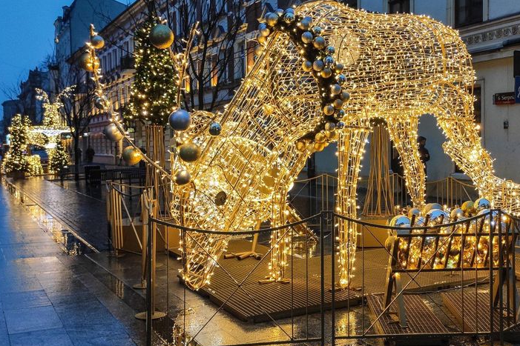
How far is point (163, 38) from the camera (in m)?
4.809
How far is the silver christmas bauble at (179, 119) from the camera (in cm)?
478.9
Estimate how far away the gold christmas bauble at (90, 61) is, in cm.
505.5
